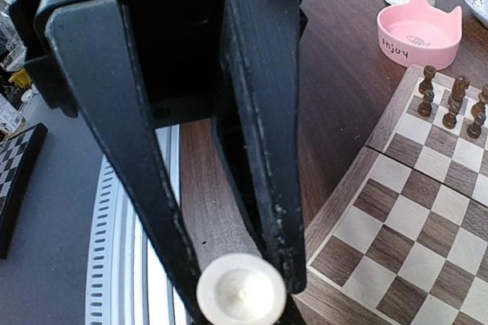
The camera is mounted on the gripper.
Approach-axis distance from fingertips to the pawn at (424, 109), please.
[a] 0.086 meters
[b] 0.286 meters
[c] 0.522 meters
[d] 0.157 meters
d
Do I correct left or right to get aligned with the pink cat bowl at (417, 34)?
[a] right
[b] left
a
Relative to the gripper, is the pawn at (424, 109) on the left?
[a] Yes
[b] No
b
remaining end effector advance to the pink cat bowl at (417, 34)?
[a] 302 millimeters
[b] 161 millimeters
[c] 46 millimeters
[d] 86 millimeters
a
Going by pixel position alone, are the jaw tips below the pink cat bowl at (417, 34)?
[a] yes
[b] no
a
